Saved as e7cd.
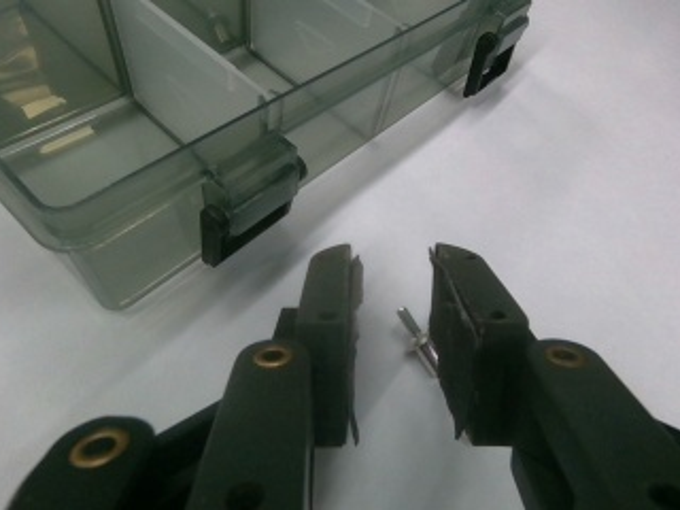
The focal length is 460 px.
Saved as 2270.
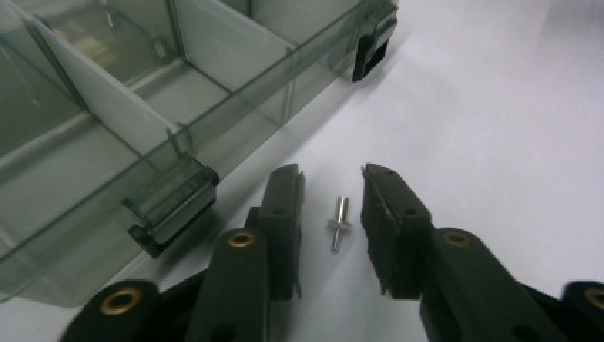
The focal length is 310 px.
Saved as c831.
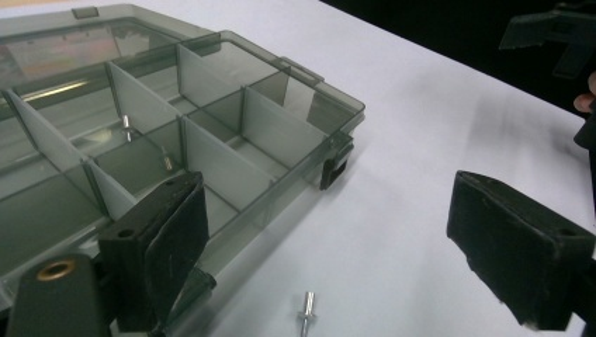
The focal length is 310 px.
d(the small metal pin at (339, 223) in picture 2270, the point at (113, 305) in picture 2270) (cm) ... 7.7
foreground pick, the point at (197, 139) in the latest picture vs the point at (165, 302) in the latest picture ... point at (165, 302) in the latest picture
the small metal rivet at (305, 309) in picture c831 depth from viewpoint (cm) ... 14.3
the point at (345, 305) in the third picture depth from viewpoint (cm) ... 15.0
